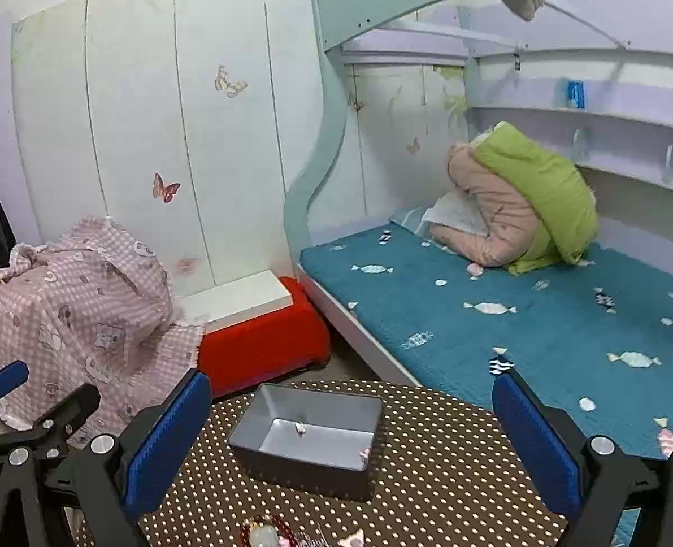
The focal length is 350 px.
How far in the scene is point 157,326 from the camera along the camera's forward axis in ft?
3.75

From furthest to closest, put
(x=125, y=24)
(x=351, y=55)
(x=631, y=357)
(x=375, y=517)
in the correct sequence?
1. (x=351, y=55)
2. (x=125, y=24)
3. (x=631, y=357)
4. (x=375, y=517)

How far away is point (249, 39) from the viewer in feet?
3.97

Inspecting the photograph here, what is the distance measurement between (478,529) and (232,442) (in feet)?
0.85

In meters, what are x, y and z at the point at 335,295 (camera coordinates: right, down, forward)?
(-0.002, 0.082, 1.289)

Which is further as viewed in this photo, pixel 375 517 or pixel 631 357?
pixel 631 357

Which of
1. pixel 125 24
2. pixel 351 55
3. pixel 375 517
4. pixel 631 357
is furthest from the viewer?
pixel 351 55

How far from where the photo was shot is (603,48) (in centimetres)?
91.7

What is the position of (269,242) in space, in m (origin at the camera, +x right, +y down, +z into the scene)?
(-0.308, -0.144, 1.589)

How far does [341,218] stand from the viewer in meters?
1.69

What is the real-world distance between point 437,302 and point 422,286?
11.1 cm

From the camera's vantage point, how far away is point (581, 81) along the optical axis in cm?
108.9

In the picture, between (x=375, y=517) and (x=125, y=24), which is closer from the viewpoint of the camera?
(x=375, y=517)

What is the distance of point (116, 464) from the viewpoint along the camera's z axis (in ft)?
0.20

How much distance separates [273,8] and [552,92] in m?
1.34

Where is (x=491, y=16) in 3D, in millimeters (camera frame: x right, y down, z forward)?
(817, -1397, 1364)

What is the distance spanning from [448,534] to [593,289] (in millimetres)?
1147

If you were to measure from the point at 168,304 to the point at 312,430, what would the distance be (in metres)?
0.98

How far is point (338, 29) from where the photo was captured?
1.16 m

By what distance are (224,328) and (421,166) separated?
1276 millimetres

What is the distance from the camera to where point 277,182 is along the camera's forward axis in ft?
4.95

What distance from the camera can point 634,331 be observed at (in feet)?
2.51

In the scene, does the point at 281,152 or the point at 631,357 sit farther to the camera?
the point at 281,152
